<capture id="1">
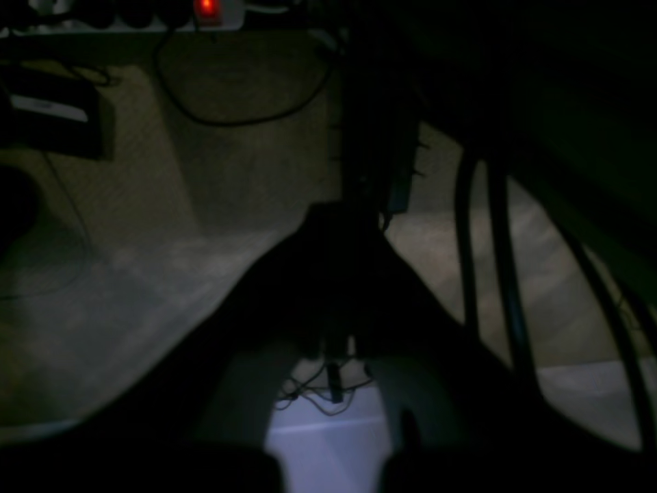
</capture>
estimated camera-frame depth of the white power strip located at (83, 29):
15.6 in
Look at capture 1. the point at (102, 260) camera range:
28.3 in
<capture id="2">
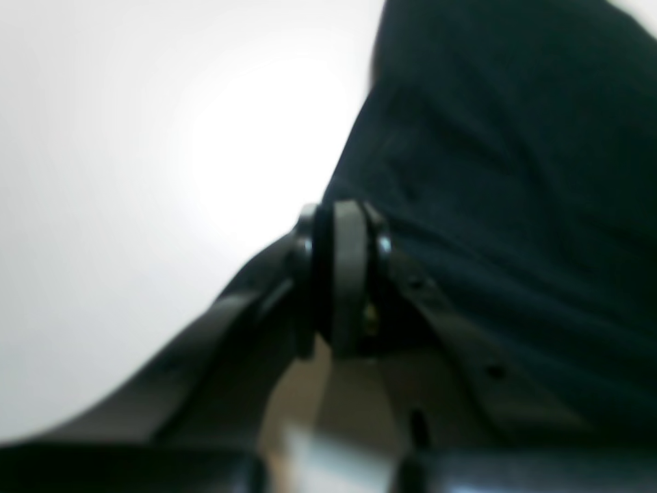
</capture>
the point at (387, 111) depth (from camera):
8.4 in
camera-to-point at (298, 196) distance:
7.6 in
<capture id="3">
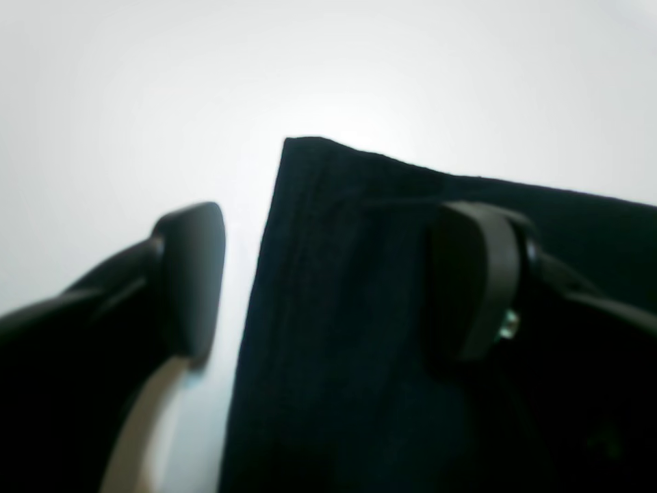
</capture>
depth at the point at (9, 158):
5.7 in
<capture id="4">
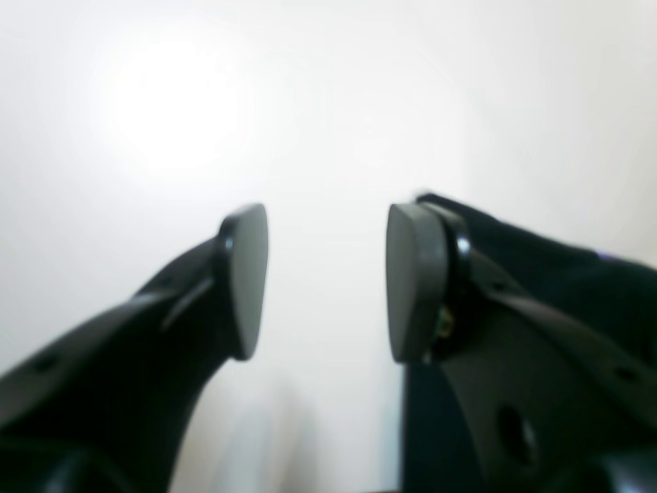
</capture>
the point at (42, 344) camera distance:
7.1 in
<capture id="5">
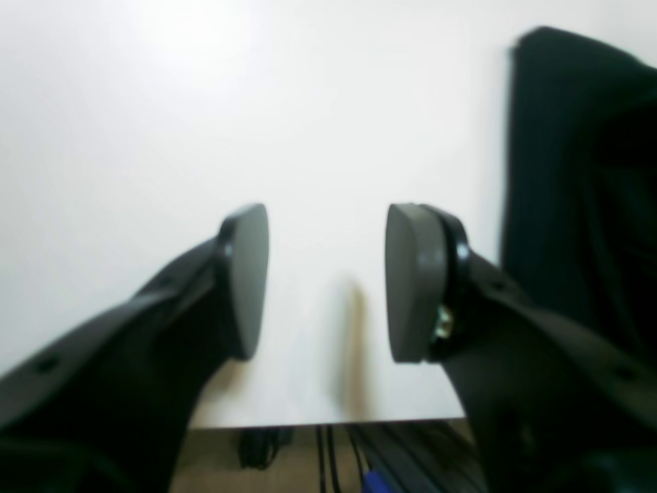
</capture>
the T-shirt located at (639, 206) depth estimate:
8.4 in
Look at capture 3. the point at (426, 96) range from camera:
5.8 in
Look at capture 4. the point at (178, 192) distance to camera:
8.6 in
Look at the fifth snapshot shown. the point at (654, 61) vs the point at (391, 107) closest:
the point at (391, 107)
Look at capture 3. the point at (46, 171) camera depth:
5.6 in
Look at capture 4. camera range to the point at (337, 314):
9.8 in
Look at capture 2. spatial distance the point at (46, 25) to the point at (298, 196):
6.0 in
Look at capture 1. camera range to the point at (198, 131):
22.5 in
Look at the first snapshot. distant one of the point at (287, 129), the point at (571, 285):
the point at (571, 285)
